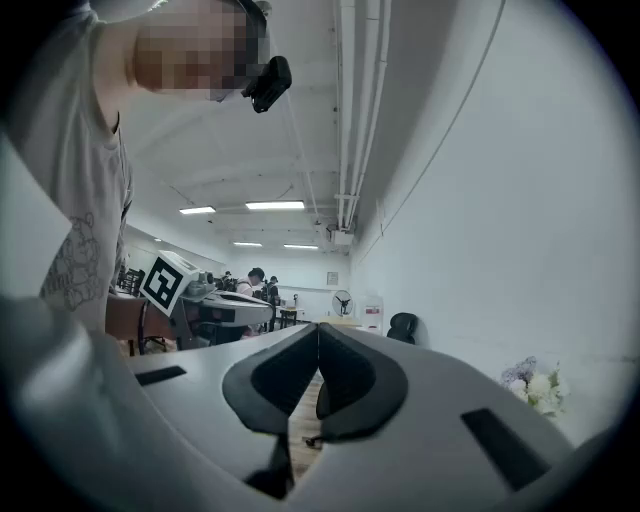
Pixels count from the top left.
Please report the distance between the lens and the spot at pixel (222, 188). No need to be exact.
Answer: Maybe 11 ft.
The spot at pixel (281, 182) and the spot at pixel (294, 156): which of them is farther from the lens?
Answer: The spot at pixel (281, 182).
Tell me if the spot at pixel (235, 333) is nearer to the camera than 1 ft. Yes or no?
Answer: Yes.
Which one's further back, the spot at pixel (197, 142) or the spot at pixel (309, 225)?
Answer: The spot at pixel (309, 225) is further.
